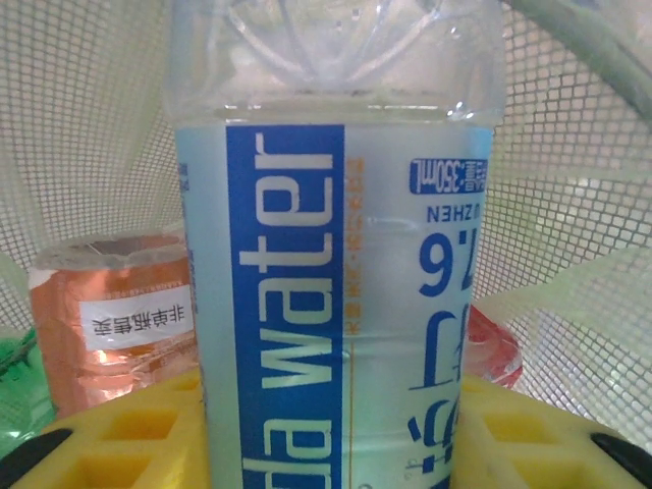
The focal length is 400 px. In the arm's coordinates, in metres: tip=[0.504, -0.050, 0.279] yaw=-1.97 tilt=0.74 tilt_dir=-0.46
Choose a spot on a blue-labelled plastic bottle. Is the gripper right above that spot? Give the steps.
Blue-labelled plastic bottle: at (336, 256)
Where the gripper would land: (329, 387)
Offset right in the image ≈ -0.002 m
Offset up in the image ≈ 0.021 m
Image right, in the arm's axes = (cos(yaw), sin(yaw)) = (cos(-1.97), sin(-1.97)) = (-0.389, -0.921)
Image up, in the arm's axes = (-sin(yaw), cos(yaw)) = (0.921, -0.389)
Move = offset right * image right + offset up * image up = -0.002 * (-0.389, -0.921) + 0.021 * (0.921, -0.389) = (0.020, -0.006) m
New position = tip + move = (0.504, -0.050) + (0.020, -0.006) = (0.524, -0.056) m
Distance to move = sqrt(0.020^2 + (-0.006)^2) = 0.021 m
Lined up (within 0.02 m)? 0.021 >= 0.02, so no
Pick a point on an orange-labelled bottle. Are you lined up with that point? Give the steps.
Orange-labelled bottle: at (113, 317)
Where the gripper would land: (329, 387)
Offset right in the image ≈ -0.056 m
Offset up in the image ≈ 0.017 m
Image right, in the arm's axes = (cos(yaw), sin(yaw)) = (cos(-1.97), sin(-1.97)) = (-0.389, -0.921)
Image up, in the arm's axes = (-sin(yaw), cos(yaw)) = (0.921, -0.389)
Move = offset right * image right + offset up * image up = -0.056 * (-0.389, -0.921) + 0.017 * (0.921, -0.389) = (0.037, 0.045) m
New position = tip + move = (0.504, -0.050) + (0.037, 0.045) = (0.541, -0.005) m
Distance to move = sqrt(0.037^2 + 0.045^2) = 0.058 m
Lined up (within 0.02 m)? 0.058 >= 0.02, so no
